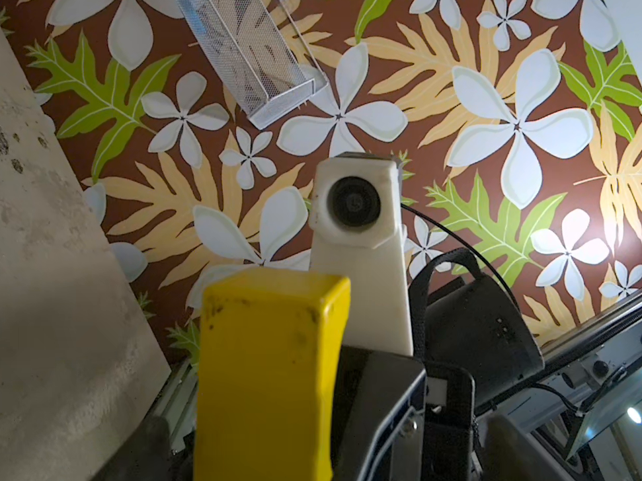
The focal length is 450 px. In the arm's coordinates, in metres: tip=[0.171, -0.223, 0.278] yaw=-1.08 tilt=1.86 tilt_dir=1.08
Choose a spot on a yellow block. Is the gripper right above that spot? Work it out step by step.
Yellow block: at (274, 316)
Going straight down, the gripper lands at: (302, 461)
Error right in the picture ~ -0.027 m
Error up in the picture ~ -0.006 m (measured in the arm's xy plane; from this camera angle, the point appears above the landing spot)
Picture right, in the arm's axes = (cos(yaw), sin(yaw)) = (cos(-1.08), sin(-1.08)) = (0.471, -0.882)
Picture up, in the arm's axes = (-sin(yaw), cos(yaw)) = (0.882, 0.471)
Move = error right * picture right + error up * picture up = -0.027 * (0.471, -0.882) + (-0.006) * (0.882, 0.471) = (-0.018, 0.021) m
New position = tip + move = (0.171, -0.223) + (-0.018, 0.021) = (0.153, -0.202) m
Length of the move = sqrt((-0.018)**2 + 0.021**2) = 0.028 m
Lined up (within 0.02 m)? 0.028 >= 0.02, so no
